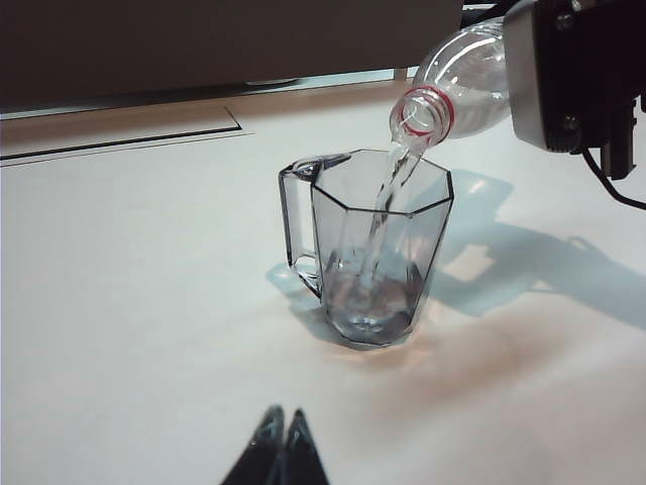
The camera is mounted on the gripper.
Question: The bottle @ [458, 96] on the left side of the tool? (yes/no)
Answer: No.

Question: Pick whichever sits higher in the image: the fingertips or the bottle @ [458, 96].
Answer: The bottle @ [458, 96].

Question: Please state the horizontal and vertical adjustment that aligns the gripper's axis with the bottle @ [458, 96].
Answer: Right 7.9cm, then up 2.6cm.

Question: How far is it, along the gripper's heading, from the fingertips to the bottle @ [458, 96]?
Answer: Approximately 20.3cm.

